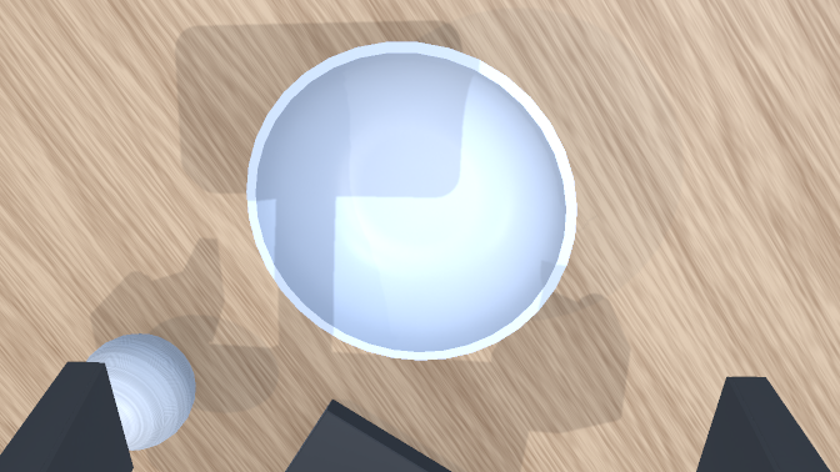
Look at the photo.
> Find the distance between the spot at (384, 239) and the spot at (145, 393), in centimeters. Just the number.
10
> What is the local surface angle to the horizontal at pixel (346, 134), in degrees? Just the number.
24
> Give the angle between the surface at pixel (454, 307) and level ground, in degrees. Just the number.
50
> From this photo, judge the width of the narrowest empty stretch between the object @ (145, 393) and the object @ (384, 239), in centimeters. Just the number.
6
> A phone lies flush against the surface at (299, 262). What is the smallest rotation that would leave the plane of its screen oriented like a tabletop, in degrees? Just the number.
62
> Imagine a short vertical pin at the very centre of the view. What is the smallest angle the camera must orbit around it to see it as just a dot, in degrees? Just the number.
23
